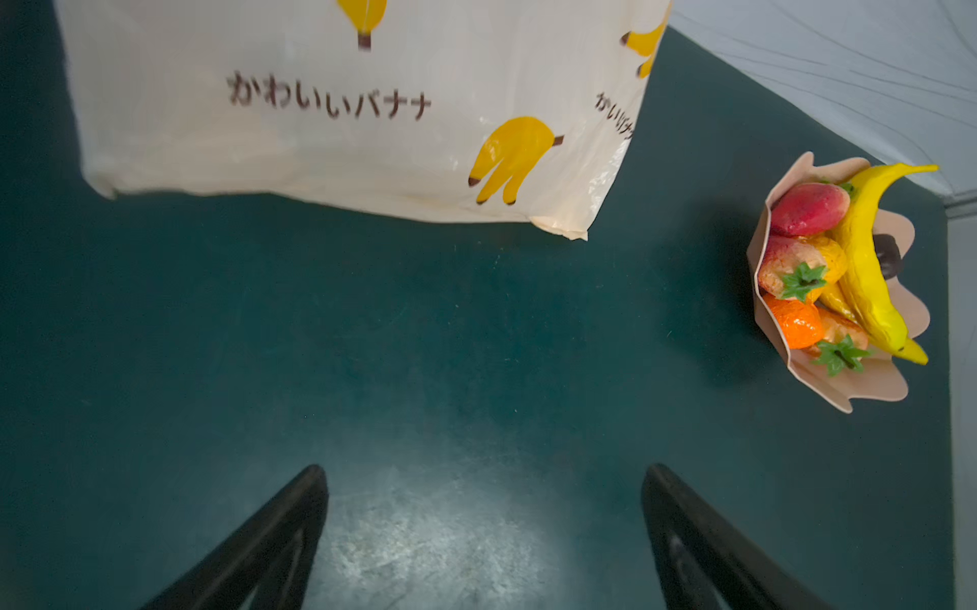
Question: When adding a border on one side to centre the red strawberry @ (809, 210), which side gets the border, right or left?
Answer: Right.

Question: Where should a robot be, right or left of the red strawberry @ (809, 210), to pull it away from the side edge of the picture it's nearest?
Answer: Left.

